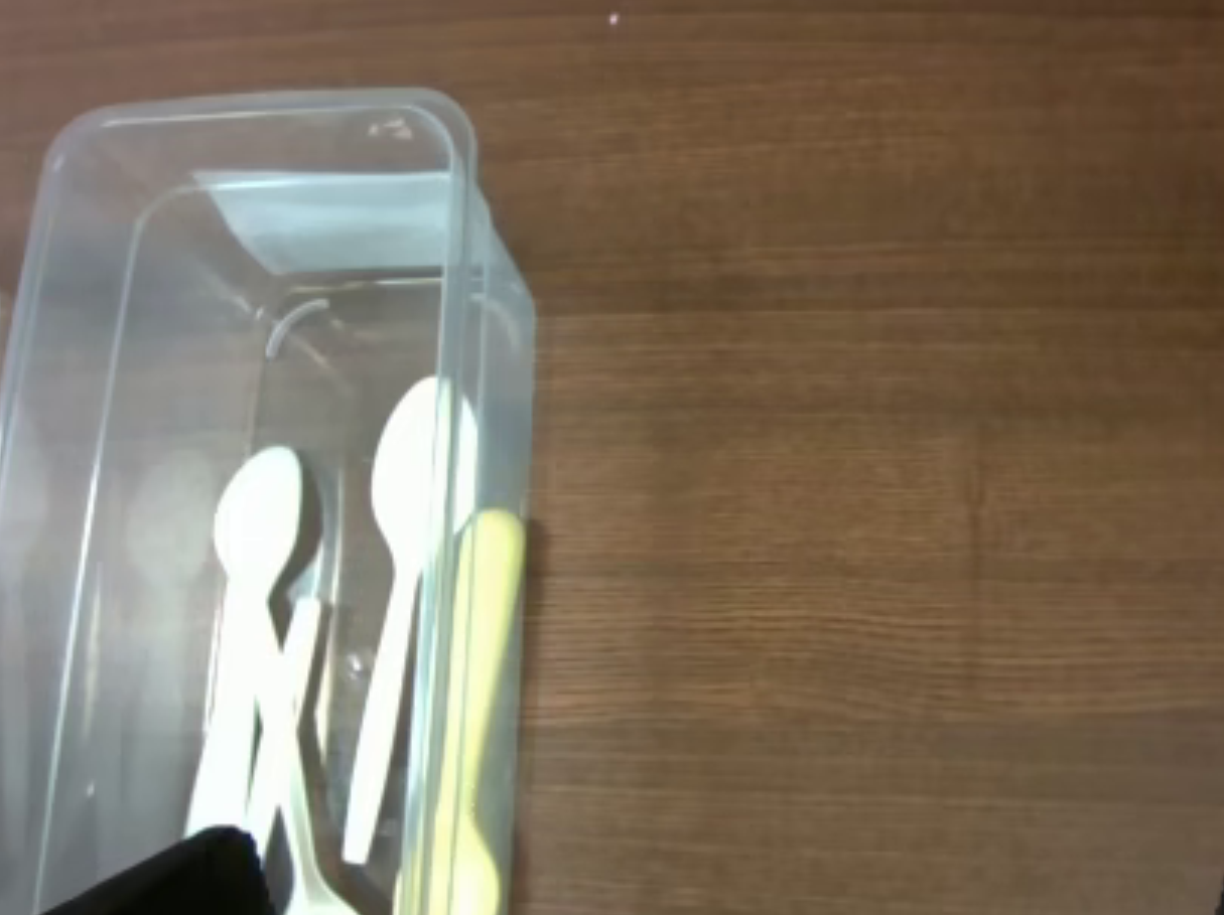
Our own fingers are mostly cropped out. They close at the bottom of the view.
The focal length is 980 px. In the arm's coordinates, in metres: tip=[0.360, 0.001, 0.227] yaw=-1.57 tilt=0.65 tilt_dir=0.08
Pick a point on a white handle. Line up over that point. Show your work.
White handle: at (370, 726)
Where the gripper would land: (784, 786)
Error right in the image ≈ -0.144 m
Error up in the image ≈ 0.019 m
Image right, in the arm's axes = (cos(yaw), sin(yaw)) = (cos(-1.57), sin(-1.57)) = (0.001, -1.000)
Image up, in the arm's axes = (-sin(yaw), cos(yaw)) = (1.000, 0.001)
Move = error right × image right + error up × image up = -0.144 × (0.001, -1.000) + 0.019 × (1.000, 0.001) = (0.019, 0.144) m
Target = tip + move = (0.360, 0.001) + (0.019, 0.144) = (0.379, 0.145) m
Distance to move = √(0.019² + 0.144²) = 0.145 m
Lined up to begin with (within 0.02 m)? 0.145 ≥ 0.02, so no
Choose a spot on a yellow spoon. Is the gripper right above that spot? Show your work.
Yellow spoon: at (463, 874)
Where the gripper would land: (784, 786)
Error right in the image ≈ -0.103 m
Error up in the image ≈ -0.028 m
Image right, in the arm's axes = (cos(yaw), sin(yaw)) = (cos(-1.57), sin(-1.57)) = (0.001, -1.000)
Image up, in the arm's axes = (-sin(yaw), cos(yaw)) = (1.000, 0.001)
Move = error right × image right + error up × image up = -0.103 × (0.001, -1.000) + (-0.028) × (1.000, 0.001) = (-0.028, 0.103) m
Target = tip + move = (0.360, 0.001) + (-0.028, 0.103) = (0.332, 0.104) m
Distance to move = √((-0.028)² + 0.103²) = 0.107 m
Lined up (within 0.02 m)? 0.107 ≥ 0.02, so no
